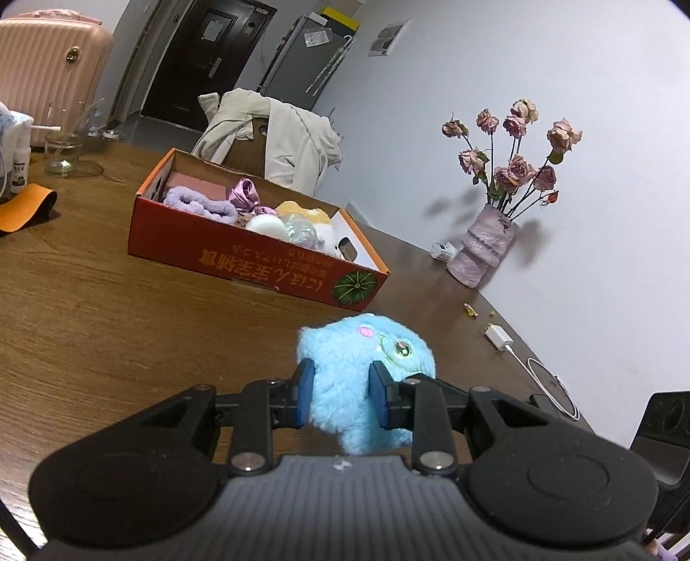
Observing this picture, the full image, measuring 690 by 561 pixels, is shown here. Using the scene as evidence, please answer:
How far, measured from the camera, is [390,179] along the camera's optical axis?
4.914 feet

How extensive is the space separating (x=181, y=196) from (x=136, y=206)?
9.7 centimetres

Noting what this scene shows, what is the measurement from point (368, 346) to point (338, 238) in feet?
1.349

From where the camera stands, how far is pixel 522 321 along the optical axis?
81.2 cm

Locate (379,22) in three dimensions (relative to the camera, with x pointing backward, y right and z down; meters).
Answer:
(-2.076, 0.306, -2.301)

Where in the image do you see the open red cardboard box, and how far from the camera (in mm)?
(259, 263), 358 mm

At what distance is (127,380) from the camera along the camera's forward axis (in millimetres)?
194

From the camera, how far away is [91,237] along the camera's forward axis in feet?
0.917

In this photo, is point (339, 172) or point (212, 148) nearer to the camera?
point (212, 148)

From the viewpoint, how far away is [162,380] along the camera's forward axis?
0.698ft

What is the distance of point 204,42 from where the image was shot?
3.136 meters

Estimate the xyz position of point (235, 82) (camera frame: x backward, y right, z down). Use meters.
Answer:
(-3.677, -1.519, -2.882)

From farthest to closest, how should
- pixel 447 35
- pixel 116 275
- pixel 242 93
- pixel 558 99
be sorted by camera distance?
1. pixel 447 35
2. pixel 242 93
3. pixel 558 99
4. pixel 116 275

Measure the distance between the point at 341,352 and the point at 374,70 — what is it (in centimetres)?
235.7

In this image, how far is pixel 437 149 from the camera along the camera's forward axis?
1.251 meters

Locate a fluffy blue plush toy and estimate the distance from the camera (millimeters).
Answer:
(362, 371), 156 millimeters

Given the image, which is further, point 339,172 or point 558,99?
point 339,172

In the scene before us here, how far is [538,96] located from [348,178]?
3.981ft

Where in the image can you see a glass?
(65,143)

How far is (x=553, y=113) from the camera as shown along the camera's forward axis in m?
0.783

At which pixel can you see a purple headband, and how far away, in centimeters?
(199, 203), 37.1 centimeters
